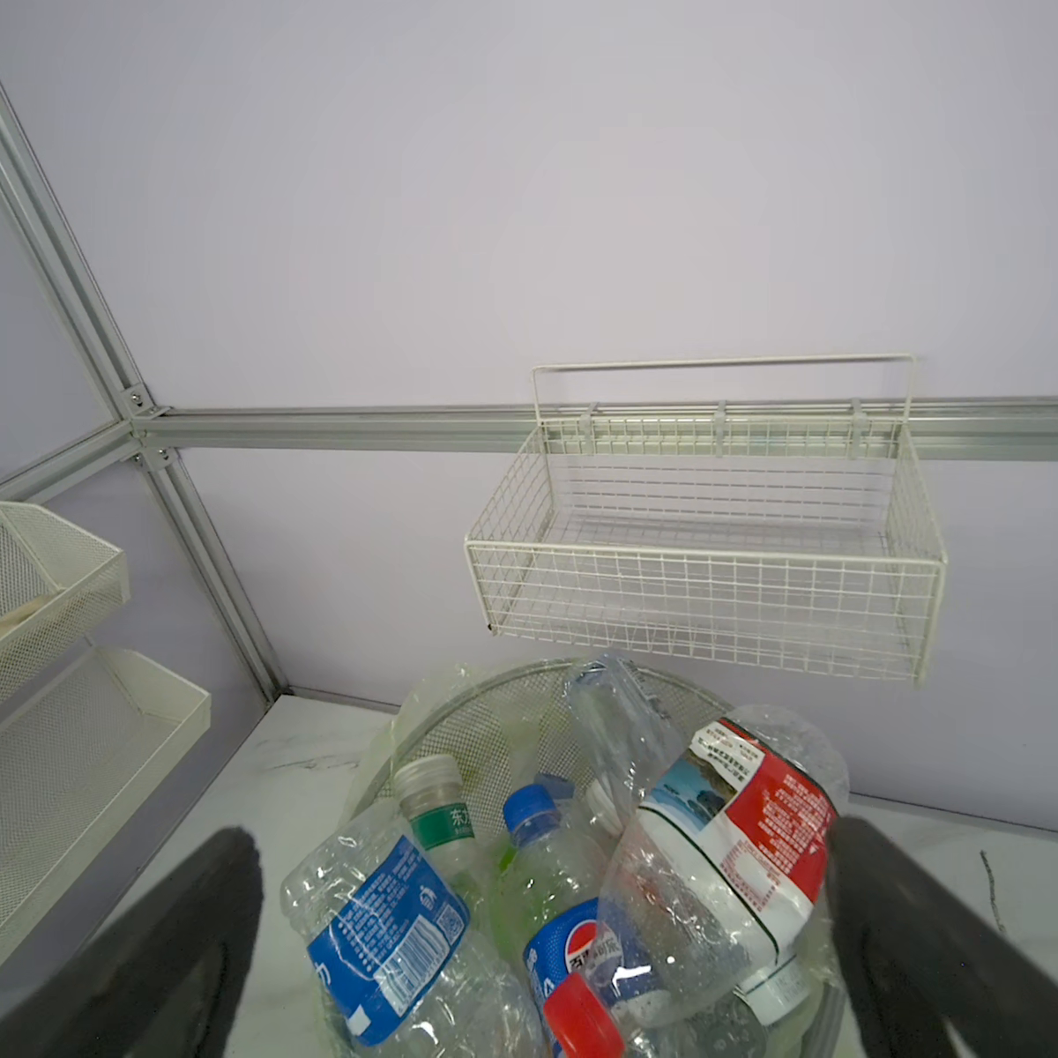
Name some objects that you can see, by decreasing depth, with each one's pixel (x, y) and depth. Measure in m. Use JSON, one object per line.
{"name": "clear plastic bottle", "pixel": [428, 789], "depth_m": 0.364}
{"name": "clear plastic bottle", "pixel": [622, 726], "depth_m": 0.343}
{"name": "clear plastic bottle", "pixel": [545, 917], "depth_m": 0.294}
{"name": "clear plastic bottle", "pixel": [718, 873], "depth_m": 0.259}
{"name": "clear plastic bottle", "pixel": [392, 945], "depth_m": 0.246}

